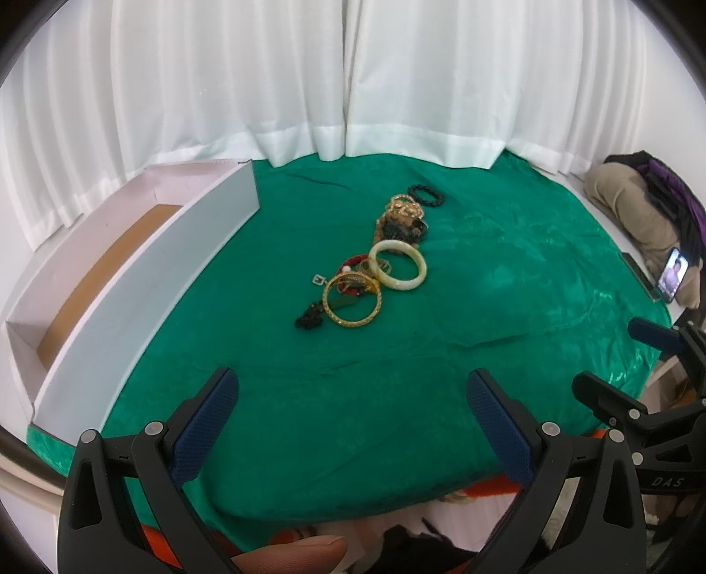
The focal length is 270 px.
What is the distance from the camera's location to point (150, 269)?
26.5 cm

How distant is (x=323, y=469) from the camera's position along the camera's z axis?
0.22 metres

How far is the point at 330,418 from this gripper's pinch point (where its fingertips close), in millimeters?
149

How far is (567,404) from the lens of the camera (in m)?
0.25

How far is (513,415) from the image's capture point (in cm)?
7.3

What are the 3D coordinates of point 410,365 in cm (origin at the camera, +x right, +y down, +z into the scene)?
(6.6, 8.1, 29.0)

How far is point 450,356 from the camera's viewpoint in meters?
0.30

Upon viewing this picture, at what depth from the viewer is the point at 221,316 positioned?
1.055ft

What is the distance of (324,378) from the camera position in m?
0.28

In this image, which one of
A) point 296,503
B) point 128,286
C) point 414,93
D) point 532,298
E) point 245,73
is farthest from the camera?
point 414,93

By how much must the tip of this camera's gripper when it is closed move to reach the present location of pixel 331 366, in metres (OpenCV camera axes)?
(-0.021, 0.045, 0.153)

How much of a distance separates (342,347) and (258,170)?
1.703ft

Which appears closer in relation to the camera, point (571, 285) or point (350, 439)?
point (350, 439)

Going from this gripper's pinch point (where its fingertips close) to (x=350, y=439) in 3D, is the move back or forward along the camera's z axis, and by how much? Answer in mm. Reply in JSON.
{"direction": "forward", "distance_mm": 105}

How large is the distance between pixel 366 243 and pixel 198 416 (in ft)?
1.24

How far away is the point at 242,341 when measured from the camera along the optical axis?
299 mm

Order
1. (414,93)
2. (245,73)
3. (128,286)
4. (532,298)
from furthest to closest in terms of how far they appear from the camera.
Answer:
(414,93) → (245,73) → (532,298) → (128,286)

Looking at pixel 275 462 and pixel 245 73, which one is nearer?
pixel 275 462

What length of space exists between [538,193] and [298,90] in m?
0.69

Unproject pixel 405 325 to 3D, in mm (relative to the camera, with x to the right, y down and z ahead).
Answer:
(66, 40, 321)

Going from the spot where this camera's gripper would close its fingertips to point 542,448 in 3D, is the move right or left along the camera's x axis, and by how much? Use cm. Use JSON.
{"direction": "right", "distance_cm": 6.0}

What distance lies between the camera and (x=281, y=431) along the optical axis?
0.775 feet

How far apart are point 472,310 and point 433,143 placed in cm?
50.8

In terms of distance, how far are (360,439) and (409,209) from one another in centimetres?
38.6

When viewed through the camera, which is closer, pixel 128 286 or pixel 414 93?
pixel 128 286

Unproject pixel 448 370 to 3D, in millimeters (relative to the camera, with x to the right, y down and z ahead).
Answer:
(112, 88, 287)

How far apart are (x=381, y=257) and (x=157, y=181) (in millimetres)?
519
